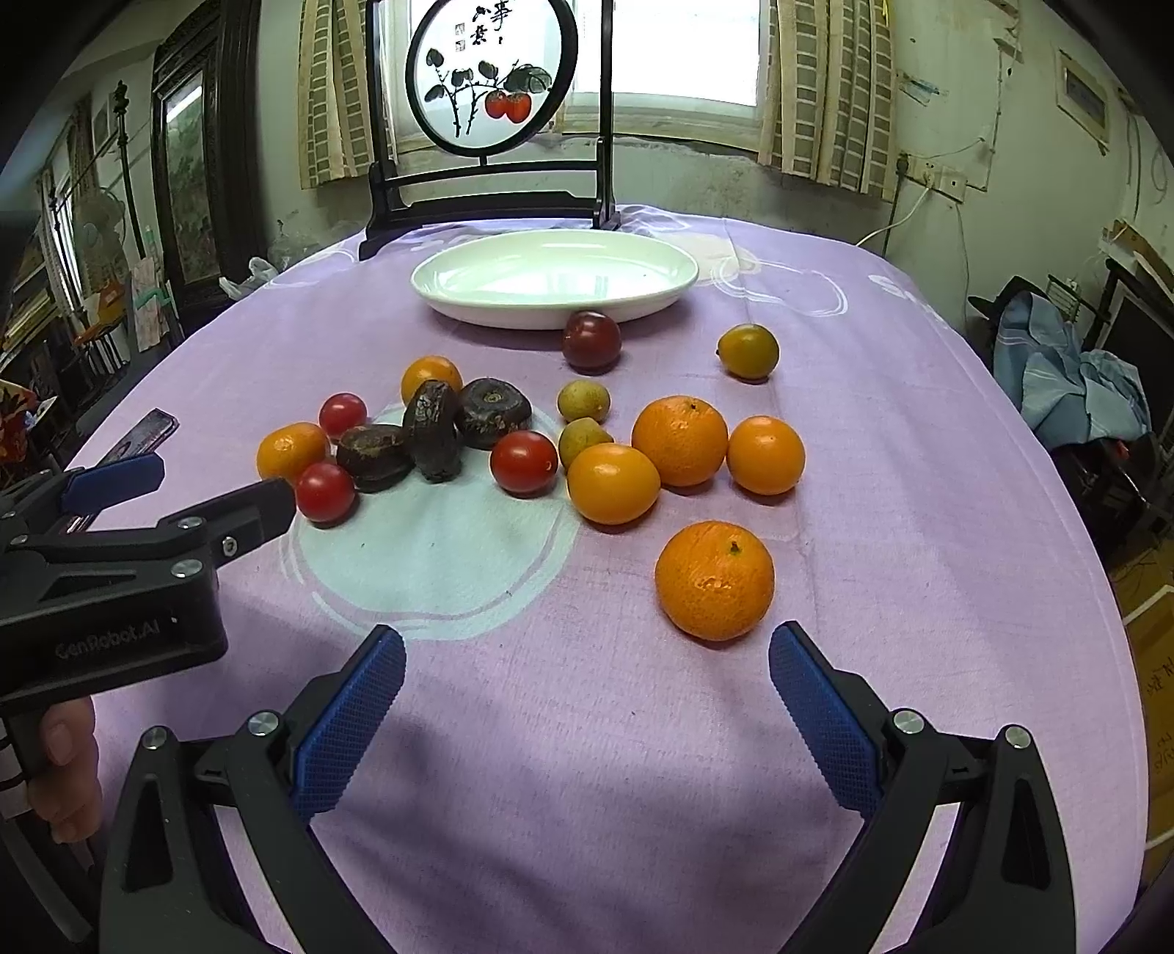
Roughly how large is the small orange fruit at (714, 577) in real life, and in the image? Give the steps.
Real size ≈ 4.2 cm
Edges: (714, 521), (714, 641)
Apparent size = 641 − 521 = 120 px
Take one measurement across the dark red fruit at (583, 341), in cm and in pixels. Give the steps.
Real size ≈ 3.7 cm
Edges: (563, 341), (621, 341)
Apparent size = 621 − 563 = 58 px
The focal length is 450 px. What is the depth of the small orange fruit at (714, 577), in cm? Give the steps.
Distance from the camera = focal length × real size / apparent size = 450 × 4.2 / 120 = 15.8 cm
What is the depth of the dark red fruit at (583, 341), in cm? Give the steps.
Distance from the camera = focal length × real size / apparent size = 450 × 3.7 / 58 = 28.7 cm
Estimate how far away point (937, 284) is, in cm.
87.9
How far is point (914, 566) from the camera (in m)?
0.174
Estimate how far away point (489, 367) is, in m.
0.292
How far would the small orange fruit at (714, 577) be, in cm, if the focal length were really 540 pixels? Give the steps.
Distance from the camera = focal length × real size / apparent size = 540 × 4.2 / 120 = 18.9 cm
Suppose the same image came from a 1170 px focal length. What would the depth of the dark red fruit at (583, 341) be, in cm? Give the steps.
Distance from the camera = focal length × real size / apparent size = 1170 × 3.7 / 58 = 74.6 cm
